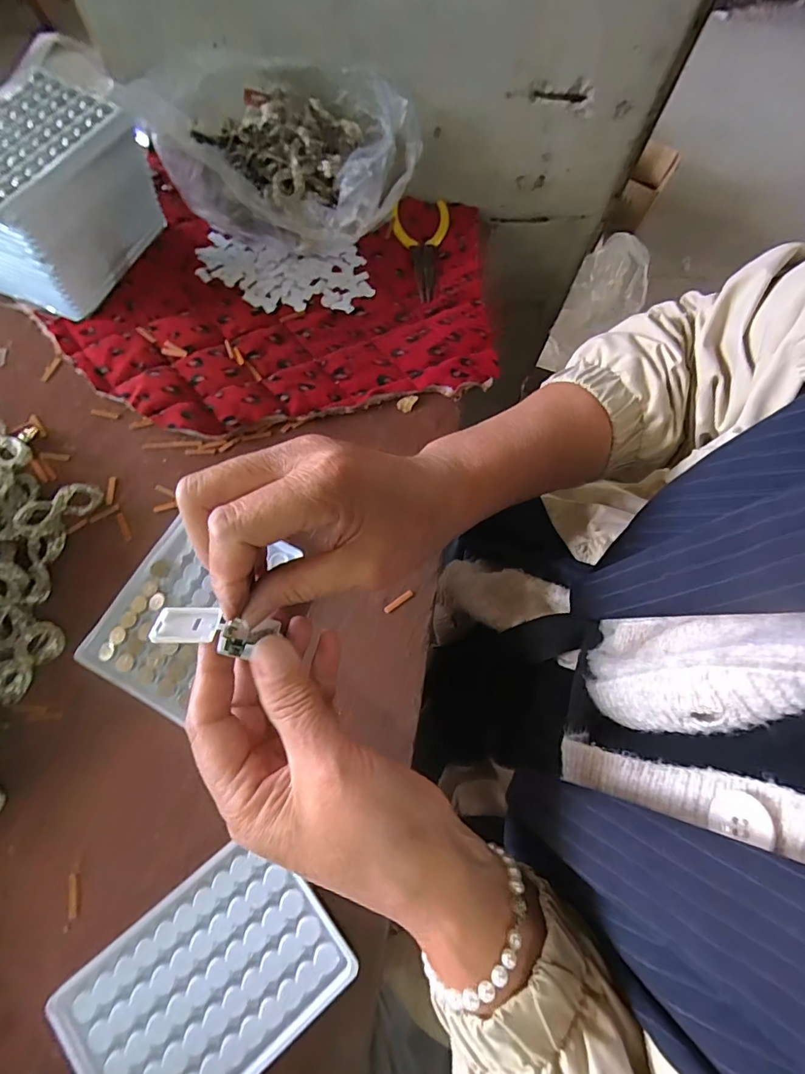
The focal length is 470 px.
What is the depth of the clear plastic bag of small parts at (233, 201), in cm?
38.2
